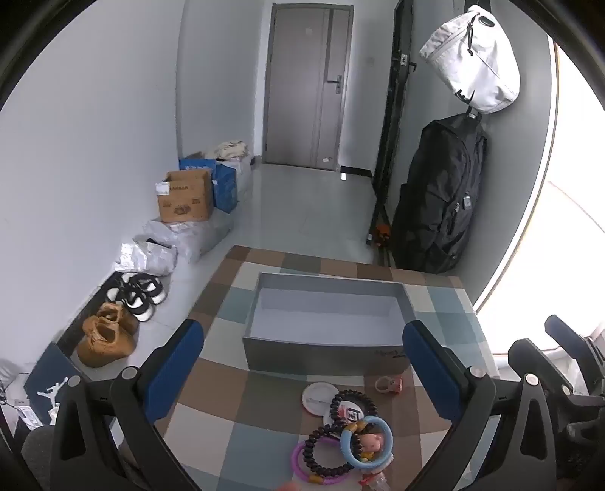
Operator: Could you check if the spot at pixel (x=280, y=158) is closer to the camera than 200 inches? Yes or no?
Robot: Yes
Operator: Estimate depth: the spot at pixel (x=410, y=211).
Robot: 22.0 inches
Operator: What distance separates the spot at pixel (x=360, y=368) from the camera?
Robot: 8.7 inches
Operator: Estimate, in the real 3D scene, the distance from the spot at pixel (x=280, y=158) to the spot at pixel (x=404, y=142).
Robot: 63.9 inches
Operator: what is distance between the spot at pixel (x=354, y=89) and the spot at pixel (x=360, y=368)
Robot: 97.2 inches
Operator: quick check: the spot at pixel (x=489, y=173) or the spot at pixel (x=404, y=142) closer to cam?
Robot: The spot at pixel (x=489, y=173)
Operator: I'd like the distance from the camera to the spot at pixel (x=354, y=89).
Robot: 72.7 inches
